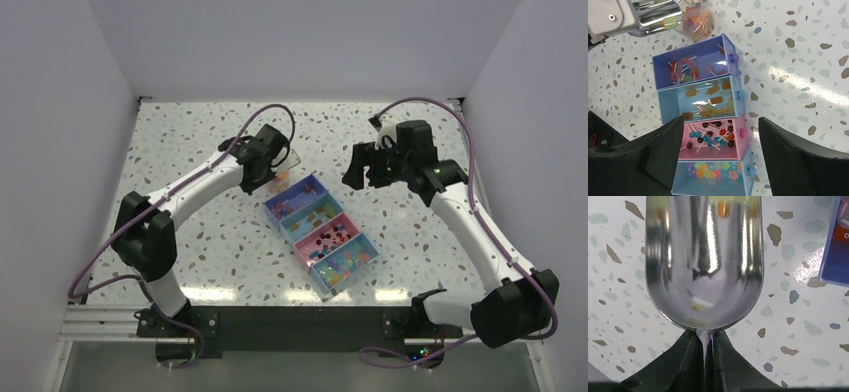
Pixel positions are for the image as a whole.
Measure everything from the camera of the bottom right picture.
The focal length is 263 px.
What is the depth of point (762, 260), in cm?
12.5
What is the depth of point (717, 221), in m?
0.118
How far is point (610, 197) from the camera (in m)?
0.273
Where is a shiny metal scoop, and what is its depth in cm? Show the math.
Location: (703, 236)
Opposite edges: (646, 226), (762, 226)
Apparent span = 762 - 646 = 116 px
True span: about 5.5 cm
Depth = focal length * true span / apparent span = 263 * 5.5 / 116 = 12.5 cm
